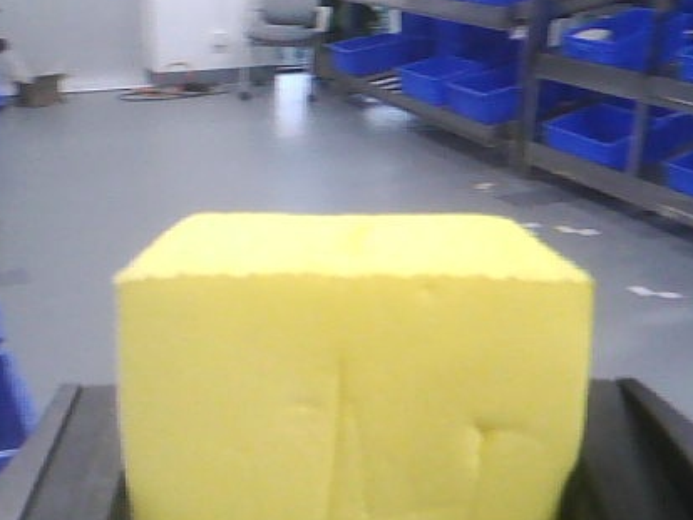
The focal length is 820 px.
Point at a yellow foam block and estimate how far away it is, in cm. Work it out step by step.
Location: (352, 425)
Edges: (121, 427), (583, 427)
Apparent span = 583 - 121 = 462 px
Real span ≈ 4.9 cm
Depth = focal length · real span / apparent span = 820 · 4.9 / 462 = 8.7 cm
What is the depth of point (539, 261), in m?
0.091
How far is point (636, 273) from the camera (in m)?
2.496
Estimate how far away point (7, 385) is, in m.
1.381
